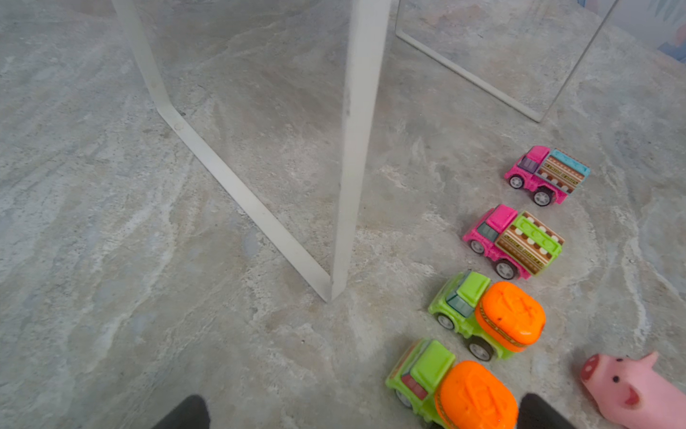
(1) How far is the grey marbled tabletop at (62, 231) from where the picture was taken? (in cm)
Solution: around 19.4 cm
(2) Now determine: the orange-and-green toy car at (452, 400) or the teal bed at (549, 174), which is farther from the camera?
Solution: the teal bed
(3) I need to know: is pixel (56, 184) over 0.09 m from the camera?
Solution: yes
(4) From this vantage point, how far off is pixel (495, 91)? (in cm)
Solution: around 34.4 cm
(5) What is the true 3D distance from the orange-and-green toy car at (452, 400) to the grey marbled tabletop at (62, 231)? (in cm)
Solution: around 22.4 cm
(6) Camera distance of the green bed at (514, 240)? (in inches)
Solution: around 7.2 in
